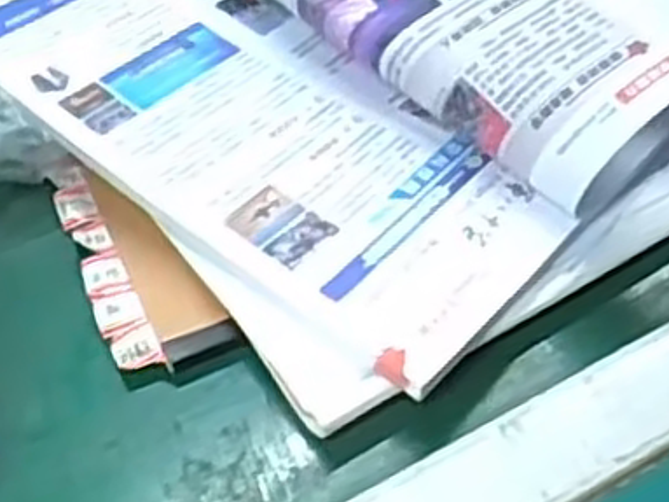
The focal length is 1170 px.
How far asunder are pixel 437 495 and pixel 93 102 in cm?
22.3

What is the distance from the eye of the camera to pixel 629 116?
1.372 ft

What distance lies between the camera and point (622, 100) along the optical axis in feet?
1.38

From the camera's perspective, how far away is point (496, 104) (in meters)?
0.44

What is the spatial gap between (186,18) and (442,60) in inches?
5.41

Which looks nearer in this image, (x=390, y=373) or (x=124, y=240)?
(x=390, y=373)

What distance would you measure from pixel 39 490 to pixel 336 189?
15.8cm

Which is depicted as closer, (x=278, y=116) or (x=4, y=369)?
(x=4, y=369)

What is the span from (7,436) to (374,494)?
0.14 metres

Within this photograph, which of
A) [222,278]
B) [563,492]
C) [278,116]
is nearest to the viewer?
[563,492]

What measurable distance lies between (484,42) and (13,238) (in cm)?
21.1

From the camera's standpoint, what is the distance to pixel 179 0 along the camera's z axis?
21.30 inches

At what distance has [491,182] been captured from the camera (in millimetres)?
460

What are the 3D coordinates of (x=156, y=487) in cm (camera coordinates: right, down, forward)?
(-6.2, 8.1, 40.8)

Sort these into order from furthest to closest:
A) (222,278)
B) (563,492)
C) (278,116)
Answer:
(278,116), (222,278), (563,492)

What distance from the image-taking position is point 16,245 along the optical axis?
0.49 meters

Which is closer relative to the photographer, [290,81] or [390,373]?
[390,373]

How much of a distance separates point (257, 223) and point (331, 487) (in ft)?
0.35

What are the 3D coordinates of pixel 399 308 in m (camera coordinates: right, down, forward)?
(0.023, 0.020, 0.423)

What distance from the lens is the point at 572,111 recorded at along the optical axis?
1.403 feet

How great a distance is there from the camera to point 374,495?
39.3 centimetres

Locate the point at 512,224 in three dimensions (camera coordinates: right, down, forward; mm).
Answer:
(67, -10, 446)

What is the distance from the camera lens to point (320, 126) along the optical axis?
0.49 meters
